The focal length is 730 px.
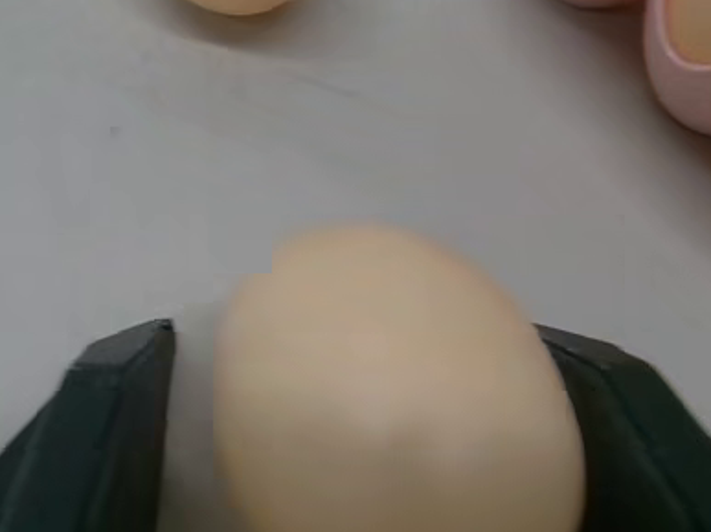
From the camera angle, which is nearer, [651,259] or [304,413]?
[304,413]

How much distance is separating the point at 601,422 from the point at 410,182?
0.188 ft

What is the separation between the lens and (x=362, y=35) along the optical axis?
14.3cm

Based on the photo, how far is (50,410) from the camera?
0.068m

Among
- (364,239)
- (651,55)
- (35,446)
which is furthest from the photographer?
(651,55)

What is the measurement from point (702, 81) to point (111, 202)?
100mm

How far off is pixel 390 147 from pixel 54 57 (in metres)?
0.061

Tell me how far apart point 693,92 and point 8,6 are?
12.3 centimetres

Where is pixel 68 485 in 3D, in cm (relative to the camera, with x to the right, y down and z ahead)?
(-2.5, 1.9, 6.1)

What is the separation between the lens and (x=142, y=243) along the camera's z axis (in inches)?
4.21

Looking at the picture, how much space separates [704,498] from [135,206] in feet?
0.275

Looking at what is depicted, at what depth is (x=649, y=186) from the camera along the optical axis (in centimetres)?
13.5

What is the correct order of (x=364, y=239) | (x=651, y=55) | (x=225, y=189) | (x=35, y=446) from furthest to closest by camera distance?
1. (x=651, y=55)
2. (x=225, y=189)
3. (x=364, y=239)
4. (x=35, y=446)

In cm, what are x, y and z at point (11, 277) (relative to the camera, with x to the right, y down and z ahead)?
(-4.9, 0.2, 9.9)

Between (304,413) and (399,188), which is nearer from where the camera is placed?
(304,413)

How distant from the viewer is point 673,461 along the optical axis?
0.071 metres

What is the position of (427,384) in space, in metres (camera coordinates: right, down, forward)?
(0.007, 0.012, 0.071)

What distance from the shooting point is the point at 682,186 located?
13.7 centimetres

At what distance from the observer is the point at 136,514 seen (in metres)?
0.074

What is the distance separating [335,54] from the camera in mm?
139

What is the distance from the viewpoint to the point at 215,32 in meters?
0.135

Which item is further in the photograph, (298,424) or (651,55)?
(651,55)

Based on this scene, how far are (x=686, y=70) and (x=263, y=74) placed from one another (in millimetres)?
73
